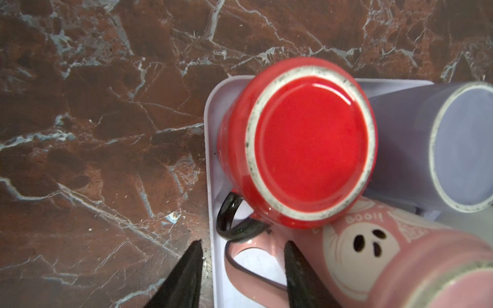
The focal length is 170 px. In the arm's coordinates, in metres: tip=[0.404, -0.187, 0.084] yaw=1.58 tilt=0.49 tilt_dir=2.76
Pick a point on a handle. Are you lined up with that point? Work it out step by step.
Handle: at (250, 227)
Going straight down, the gripper lands at: (240, 242)
Error right in the image: about 0.004 m
Error up in the image: about 0.012 m
Image right, in the arm's axes = (cos(yaw), sin(yaw)) = (cos(1.58), sin(1.58)) = (-0.009, 1.000)
Image up, in the arm's axes = (-sin(yaw), cos(yaw)) = (-1.000, -0.009)
Move = error right * image right + error up * image up = 0.004 * (-0.009, 1.000) + 0.012 * (-1.000, -0.009) = (-0.012, 0.004) m
Goal = tip + move = (0.404, -0.187) + (-0.012, 0.004) = (0.392, -0.183) m
Length of the move = sqrt((-0.012)^2 + 0.004^2) = 0.013 m
Lined up (within 0.02 m)? 0.013 < 0.02, so yes
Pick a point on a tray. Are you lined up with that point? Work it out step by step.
Tray: at (254, 259)
Going straight down, the gripper lands at: (240, 242)
Error right in the image: about 0.025 m
Error up in the image: about -0.049 m
Image right, in the arm's axes = (cos(yaw), sin(yaw)) = (cos(1.58), sin(1.58)) = (-0.009, 1.000)
Image up, in the arm's axes = (-sin(yaw), cos(yaw)) = (-1.000, -0.009)
Move = error right * image right + error up * image up = 0.025 * (-0.009, 1.000) + (-0.049) * (-1.000, -0.009) = (0.049, 0.025) m
Goal = tip + move = (0.404, -0.187) + (0.049, 0.025) = (0.453, -0.162) m
Length of the move = sqrt(0.049^2 + 0.025^2) = 0.055 m
Lined up (within 0.02 m)? 0.055 >= 0.02, so no
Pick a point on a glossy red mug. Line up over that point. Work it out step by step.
Glossy red mug: at (296, 134)
Going straight down, the gripper lands at: (240, 242)
Error right in the image: about 0.023 m
Error up in the image: about 0.060 m
Image right, in the arm's axes = (cos(yaw), sin(yaw)) = (cos(1.58), sin(1.58)) = (-0.009, 1.000)
Image up, in the arm's axes = (-sin(yaw), cos(yaw)) = (-1.000, -0.009)
Move = error right * image right + error up * image up = 0.023 * (-0.009, 1.000) + 0.060 * (-1.000, -0.009) = (-0.060, 0.022) m
Goal = tip + move = (0.404, -0.187) + (-0.060, 0.022) = (0.344, -0.165) m
Length of the move = sqrt((-0.060)^2 + 0.022^2) = 0.064 m
Already lined up (within 0.02 m)? 0.064 >= 0.02, so no
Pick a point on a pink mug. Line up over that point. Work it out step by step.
Pink mug: at (386, 258)
Going straight down, the gripper lands at: (240, 242)
Error right in the image: about 0.051 m
Error up in the image: about 0.011 m (measured parallel to the ground, though from here the point appears below the landing spot)
Image right, in the arm's axes = (cos(yaw), sin(yaw)) = (cos(1.58), sin(1.58)) = (-0.009, 1.000)
Image up, in the arm's axes = (-sin(yaw), cos(yaw)) = (-1.000, -0.009)
Move = error right * image right + error up * image up = 0.051 * (-0.009, 1.000) + 0.011 * (-1.000, -0.009) = (-0.011, 0.051) m
Goal = tip + move = (0.404, -0.187) + (-0.011, 0.051) = (0.393, -0.136) m
Length of the move = sqrt((-0.011)^2 + 0.051^2) = 0.052 m
Already lined up (within 0.02 m)? 0.052 >= 0.02, so no
